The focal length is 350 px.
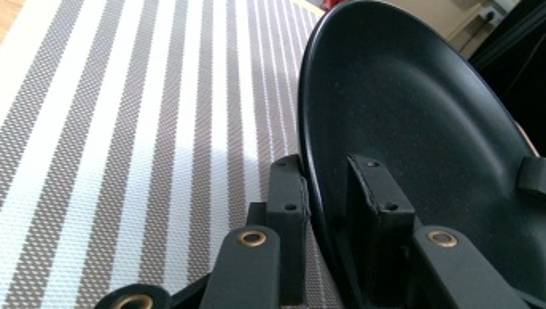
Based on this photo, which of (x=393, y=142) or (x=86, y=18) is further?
(x=86, y=18)

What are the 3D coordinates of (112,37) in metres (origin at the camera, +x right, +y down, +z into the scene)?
(-0.103, -0.075, 0.232)

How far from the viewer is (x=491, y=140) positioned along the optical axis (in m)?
0.214

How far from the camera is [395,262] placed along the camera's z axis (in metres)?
0.075

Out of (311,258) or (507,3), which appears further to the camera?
(507,3)

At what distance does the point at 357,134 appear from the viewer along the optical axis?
16.8 centimetres

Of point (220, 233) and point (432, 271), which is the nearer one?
point (432, 271)

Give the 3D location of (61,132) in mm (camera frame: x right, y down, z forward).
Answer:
(-106, -11, 180)

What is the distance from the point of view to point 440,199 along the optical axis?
0.604 feet

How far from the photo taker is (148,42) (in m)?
0.247

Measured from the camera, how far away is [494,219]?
0.630 ft

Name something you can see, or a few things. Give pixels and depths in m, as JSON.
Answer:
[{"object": "placemat", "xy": [117, 134], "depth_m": 0.195}, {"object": "plate", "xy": [435, 134], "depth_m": 0.203}]

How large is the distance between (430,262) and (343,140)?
101 millimetres

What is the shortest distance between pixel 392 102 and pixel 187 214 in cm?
13.0

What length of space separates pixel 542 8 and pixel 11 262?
1659 mm

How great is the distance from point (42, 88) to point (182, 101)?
0.076 meters

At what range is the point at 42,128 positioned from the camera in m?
0.176

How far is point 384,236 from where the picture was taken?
0.241ft
